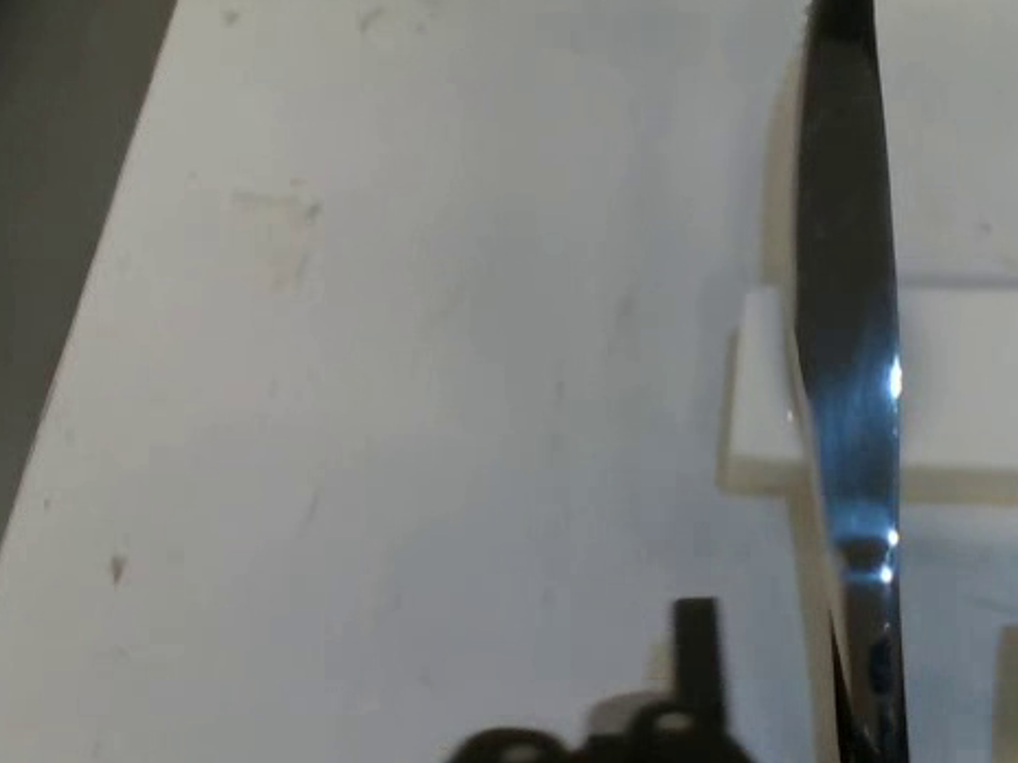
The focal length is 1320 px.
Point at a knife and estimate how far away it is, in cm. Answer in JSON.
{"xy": [847, 314], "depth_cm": 21.0}
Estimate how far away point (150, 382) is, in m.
0.26
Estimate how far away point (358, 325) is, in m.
0.26
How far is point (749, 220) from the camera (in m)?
0.25
